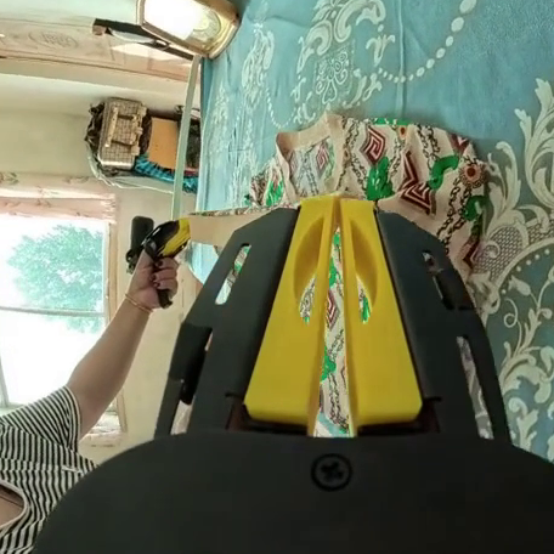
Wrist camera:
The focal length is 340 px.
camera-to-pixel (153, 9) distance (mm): 1082
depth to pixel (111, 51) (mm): 1915
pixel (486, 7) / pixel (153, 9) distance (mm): 1402
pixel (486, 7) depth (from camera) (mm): 221
